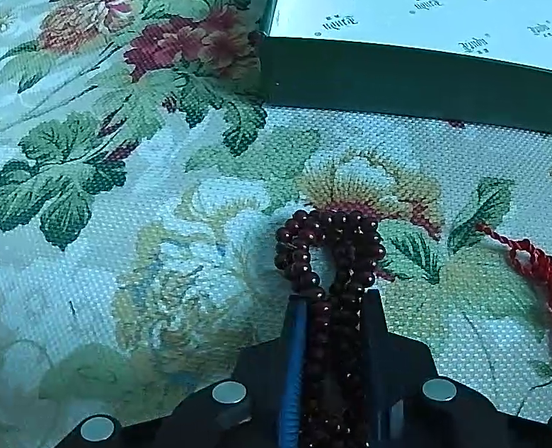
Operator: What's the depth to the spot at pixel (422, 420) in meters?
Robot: 0.074
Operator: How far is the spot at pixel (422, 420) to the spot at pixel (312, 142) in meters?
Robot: 0.117
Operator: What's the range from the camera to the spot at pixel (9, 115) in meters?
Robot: 0.189
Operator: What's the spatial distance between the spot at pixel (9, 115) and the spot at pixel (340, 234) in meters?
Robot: 0.178
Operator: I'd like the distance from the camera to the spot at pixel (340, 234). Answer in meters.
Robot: 0.140
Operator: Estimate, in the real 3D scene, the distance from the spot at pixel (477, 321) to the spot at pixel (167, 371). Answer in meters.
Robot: 0.099
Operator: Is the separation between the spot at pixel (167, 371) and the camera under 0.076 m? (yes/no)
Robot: No.
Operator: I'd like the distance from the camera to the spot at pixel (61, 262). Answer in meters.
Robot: 0.146
